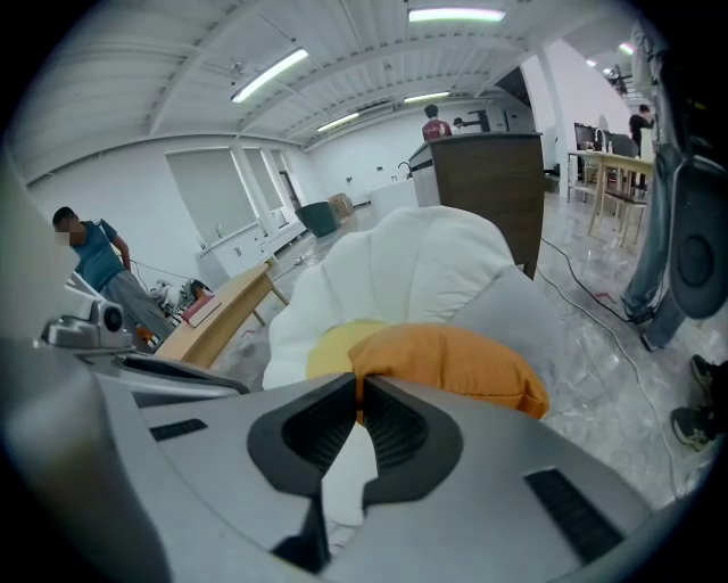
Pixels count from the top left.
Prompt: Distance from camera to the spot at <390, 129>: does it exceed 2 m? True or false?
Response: True

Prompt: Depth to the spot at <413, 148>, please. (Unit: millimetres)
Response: About 4029 mm.

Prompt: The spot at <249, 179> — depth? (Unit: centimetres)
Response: Depth: 286.5 cm.

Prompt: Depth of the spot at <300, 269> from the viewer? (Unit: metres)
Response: The spot at <300, 269> sits about 2.141 m away.

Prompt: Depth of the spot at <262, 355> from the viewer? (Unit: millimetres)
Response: 1001 mm, roughly.

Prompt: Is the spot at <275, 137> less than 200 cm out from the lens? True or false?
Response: False

